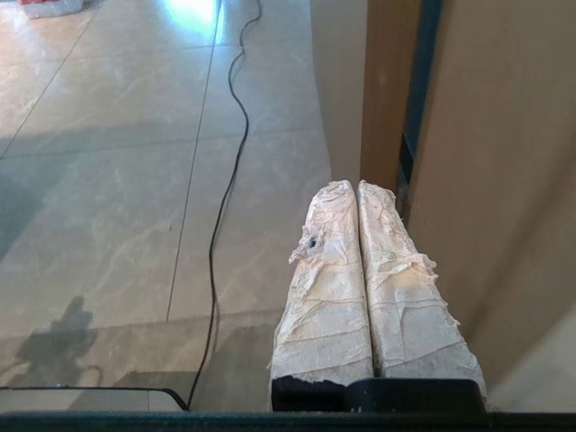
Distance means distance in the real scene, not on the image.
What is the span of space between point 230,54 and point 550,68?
153.2 centimetres

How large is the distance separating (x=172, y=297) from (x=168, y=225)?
216 mm

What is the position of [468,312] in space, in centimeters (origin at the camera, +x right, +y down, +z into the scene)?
(17.5, 9.3, 36.3)

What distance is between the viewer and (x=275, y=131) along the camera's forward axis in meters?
1.24

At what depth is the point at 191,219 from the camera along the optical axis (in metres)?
1.03

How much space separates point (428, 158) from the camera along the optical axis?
0.42 metres

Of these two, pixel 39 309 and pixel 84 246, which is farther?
pixel 84 246

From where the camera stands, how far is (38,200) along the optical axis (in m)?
1.12

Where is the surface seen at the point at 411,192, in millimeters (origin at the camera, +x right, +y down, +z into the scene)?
(170, -32, 522)

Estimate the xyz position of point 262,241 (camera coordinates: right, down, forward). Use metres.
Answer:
(-0.062, 0.062, 0.957)

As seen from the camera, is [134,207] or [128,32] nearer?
[134,207]

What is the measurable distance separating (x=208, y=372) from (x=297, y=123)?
79.2 centimetres

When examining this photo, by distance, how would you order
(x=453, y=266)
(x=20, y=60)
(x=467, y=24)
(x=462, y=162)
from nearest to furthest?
(x=467, y=24), (x=462, y=162), (x=453, y=266), (x=20, y=60)

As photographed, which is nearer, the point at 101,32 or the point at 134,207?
the point at 134,207

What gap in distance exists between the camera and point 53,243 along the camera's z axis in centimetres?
101.8

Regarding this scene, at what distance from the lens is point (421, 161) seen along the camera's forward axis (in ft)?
1.48

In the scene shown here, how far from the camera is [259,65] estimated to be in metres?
1.51

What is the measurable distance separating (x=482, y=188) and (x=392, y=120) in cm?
21.1

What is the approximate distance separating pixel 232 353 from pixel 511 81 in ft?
2.29

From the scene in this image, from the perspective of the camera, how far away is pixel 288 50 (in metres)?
1.57

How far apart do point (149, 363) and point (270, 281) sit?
0.955 feet

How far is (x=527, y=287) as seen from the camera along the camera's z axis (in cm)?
29.5

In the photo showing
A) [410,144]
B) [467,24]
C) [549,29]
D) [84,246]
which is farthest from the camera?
[84,246]
